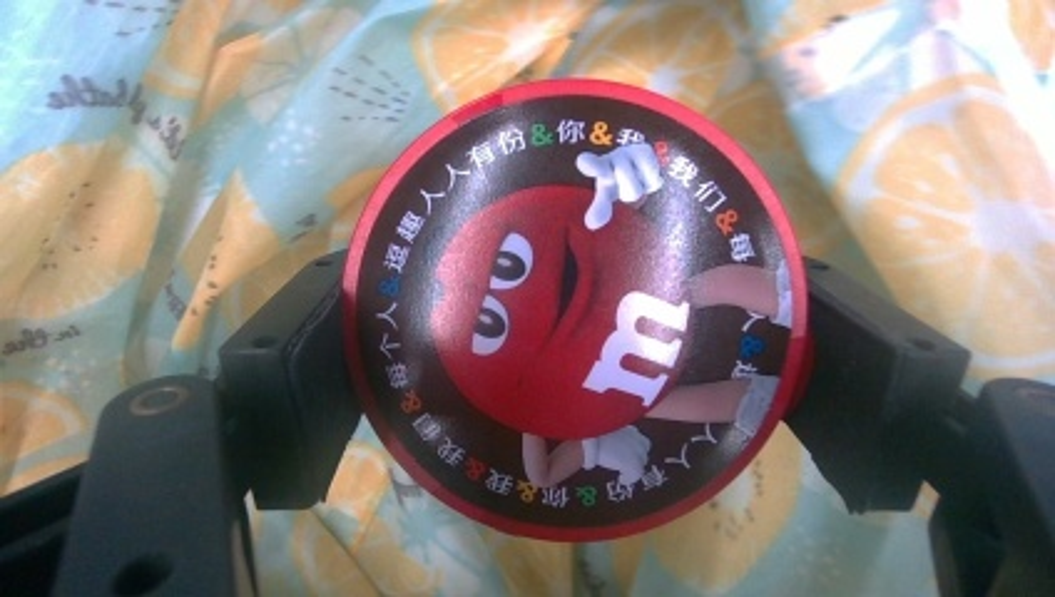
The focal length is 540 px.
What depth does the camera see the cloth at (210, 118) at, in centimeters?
~14.0 cm
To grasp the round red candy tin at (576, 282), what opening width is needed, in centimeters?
~6.9 cm
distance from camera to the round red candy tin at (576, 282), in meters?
~0.079 m
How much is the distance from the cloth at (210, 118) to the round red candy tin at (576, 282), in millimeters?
~117 mm
